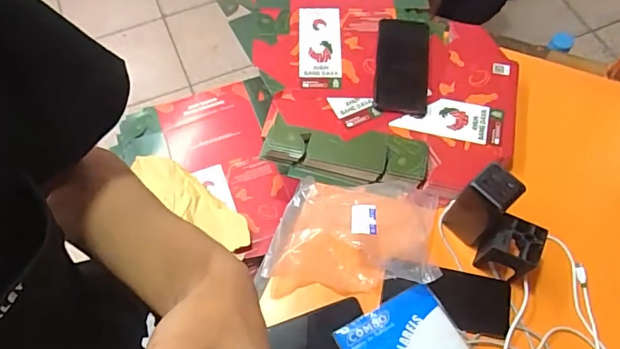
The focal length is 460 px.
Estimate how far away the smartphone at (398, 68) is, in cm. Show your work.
Edges: (404, 20), (399, 114)
True size parallel to the image plane ≈ 14.8 cm
Size in the image = sqrt((404 - 399)^2 + (114 - 20)^2) = 94 px
Depth = focal length * true size / size in the image = 460 * 14.8 / 94 = 72.4 cm
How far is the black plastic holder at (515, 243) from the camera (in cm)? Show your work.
Edges: (481, 239), (540, 263)
True size parallel to the image plane ≈ 8.3 cm
Size in the image = sqrt((540 - 481)^2 + (263 - 239)^2) = 64 px
Depth = focal length * true size / size in the image = 460 * 8.3 / 64 = 59.7 cm
